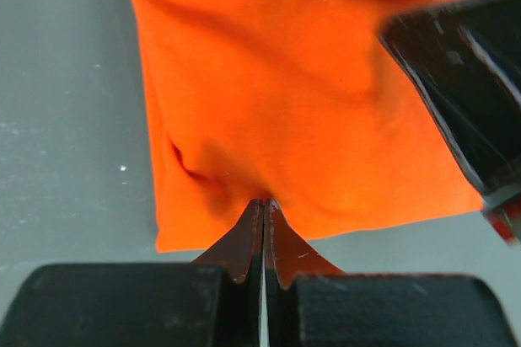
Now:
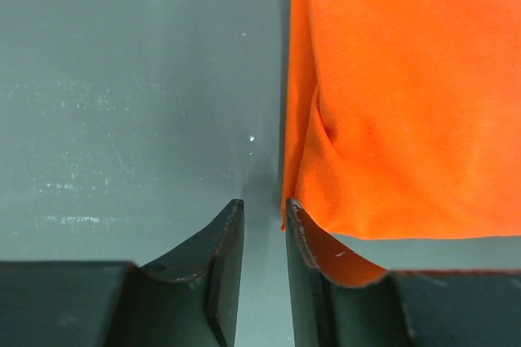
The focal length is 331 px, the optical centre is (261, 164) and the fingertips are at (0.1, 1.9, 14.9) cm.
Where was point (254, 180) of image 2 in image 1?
[131, 208]
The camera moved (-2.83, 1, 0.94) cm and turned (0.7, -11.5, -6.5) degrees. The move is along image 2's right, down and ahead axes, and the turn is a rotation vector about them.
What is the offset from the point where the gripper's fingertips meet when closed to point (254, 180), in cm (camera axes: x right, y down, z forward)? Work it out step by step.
Match in image 1: (131, 208)
Lens distortion: small
Corrected for the turn = (131, 208) rotated by (-0.7, 11.5, 6.5) degrees = (199, 199)
Disparity in x = 199 − 254 = -55 px
Pixels from centre = 199 − 261 = -62 px
Depth = (focal length × move right − pixels from centre × move ahead) / disparity = (331 × (-2.83) − (-62) × 0.94) / (-55) = (-936.73 − (-58.28)) / (-55) = -878.45 / (-55) = 16.0 cm
Right of the camera = (x − centre x) × depth / focal length = (254 − 261) × 16.0 / 331 = -0.3 cm
Down from the camera = (y − centre y) × depth / focal length = (180 − 164) × 16.0 / 331 = 0.8 cm
Offset = (right, down, depth) − fingertips = (-0.3, 0.8, 16.0) − (0.1, 1.9, 14.9) = (-0.4, -1.1, 1.1) cm
Would closing now pinch that exact spot? no
